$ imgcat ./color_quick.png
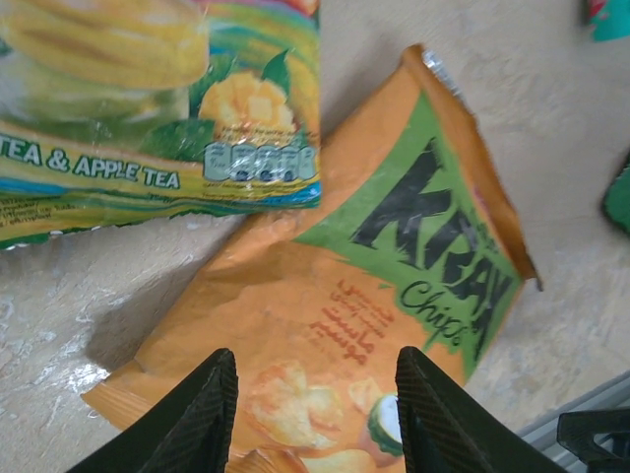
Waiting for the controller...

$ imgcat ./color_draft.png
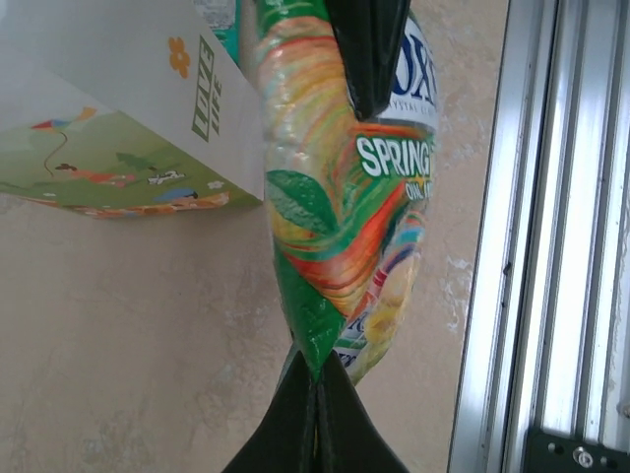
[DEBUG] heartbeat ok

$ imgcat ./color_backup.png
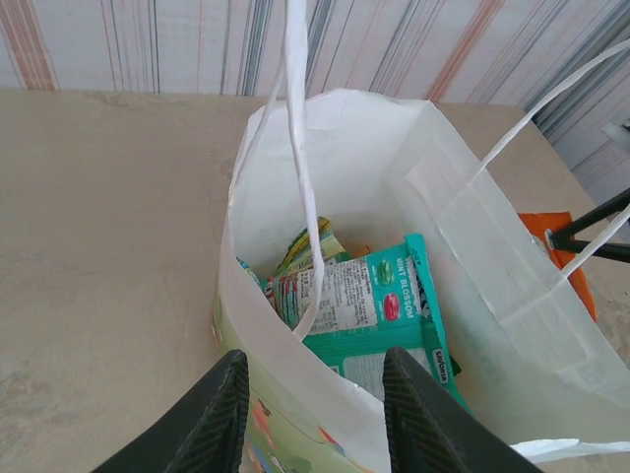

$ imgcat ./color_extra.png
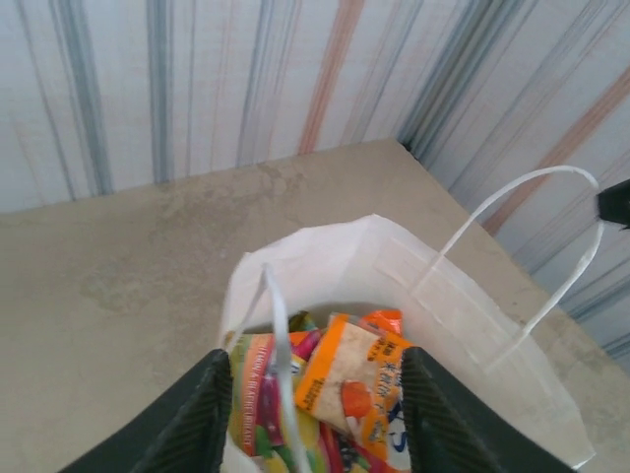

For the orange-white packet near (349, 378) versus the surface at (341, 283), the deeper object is the surface at (341, 283).
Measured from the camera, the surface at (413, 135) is 859mm away.
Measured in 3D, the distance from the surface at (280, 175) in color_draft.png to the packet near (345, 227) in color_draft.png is 19mm.
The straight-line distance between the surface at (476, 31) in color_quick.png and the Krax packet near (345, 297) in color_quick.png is 152mm.
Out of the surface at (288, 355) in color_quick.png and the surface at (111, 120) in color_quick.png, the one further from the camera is the surface at (288, 355) in color_quick.png.
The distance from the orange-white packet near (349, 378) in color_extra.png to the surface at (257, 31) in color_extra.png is 431mm.
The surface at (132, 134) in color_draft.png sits 205mm from the camera.
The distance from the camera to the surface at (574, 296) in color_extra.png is 692mm.
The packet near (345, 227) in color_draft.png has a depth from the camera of 85mm.
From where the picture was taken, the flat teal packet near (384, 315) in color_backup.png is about 259mm away.
